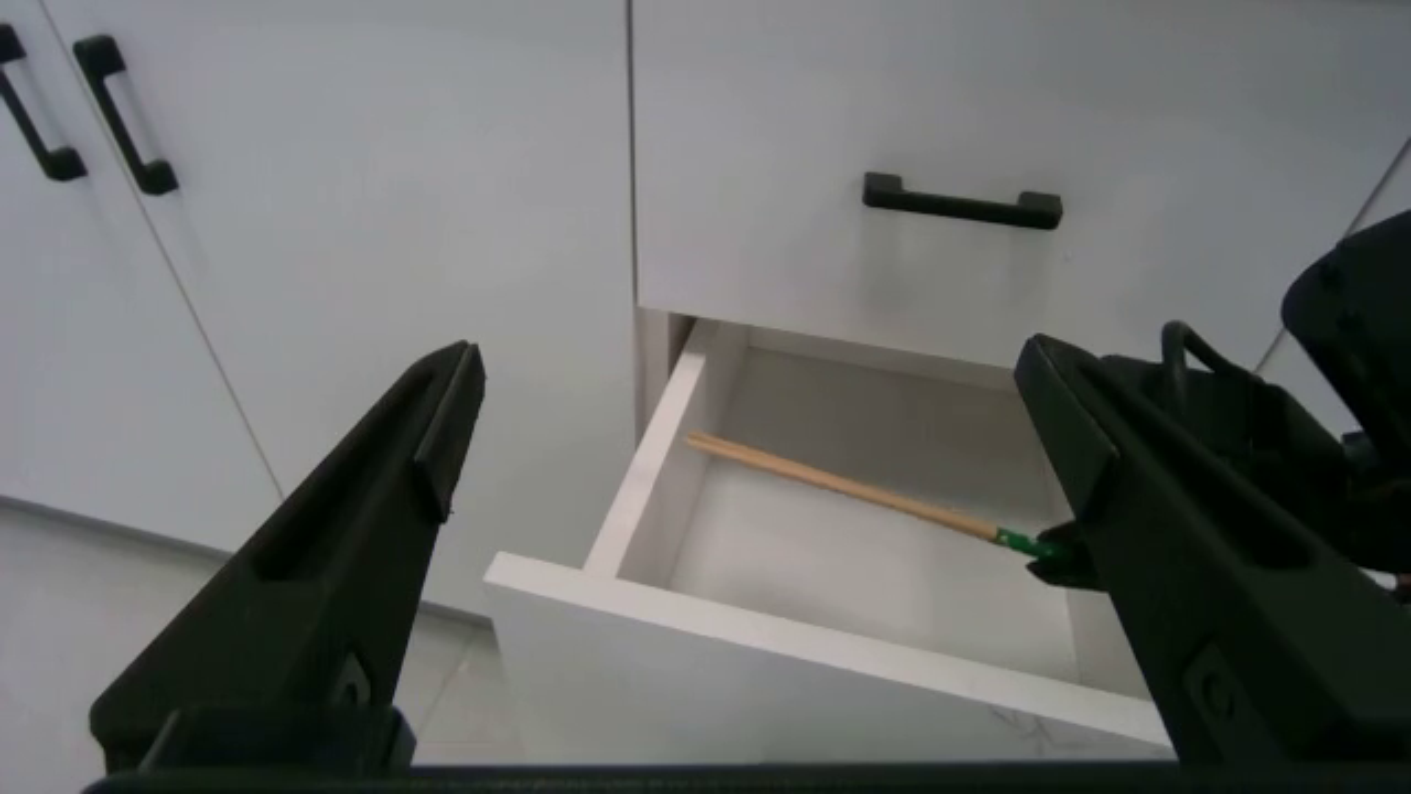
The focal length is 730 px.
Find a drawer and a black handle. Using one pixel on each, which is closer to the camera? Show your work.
Drawer: pixel (781, 625), depth ≈ 31.3 cm
Black handle: pixel (1037, 212), depth ≈ 37.1 cm
Comparison: 31.3 < 37.1
Closer to the camera: drawer
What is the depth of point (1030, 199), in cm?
37.7
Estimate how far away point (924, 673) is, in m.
0.301
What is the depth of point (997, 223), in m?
0.377
